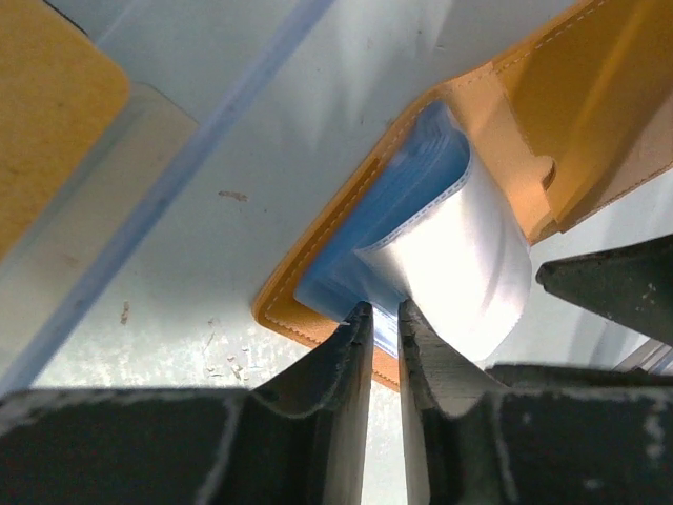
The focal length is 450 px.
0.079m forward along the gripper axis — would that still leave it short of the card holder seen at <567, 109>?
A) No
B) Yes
A)
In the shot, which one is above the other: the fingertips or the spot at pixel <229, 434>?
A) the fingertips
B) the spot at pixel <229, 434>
A)
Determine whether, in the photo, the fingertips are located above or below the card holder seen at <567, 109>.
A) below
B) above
A)
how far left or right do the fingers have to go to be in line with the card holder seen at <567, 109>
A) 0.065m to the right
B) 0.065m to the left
A)
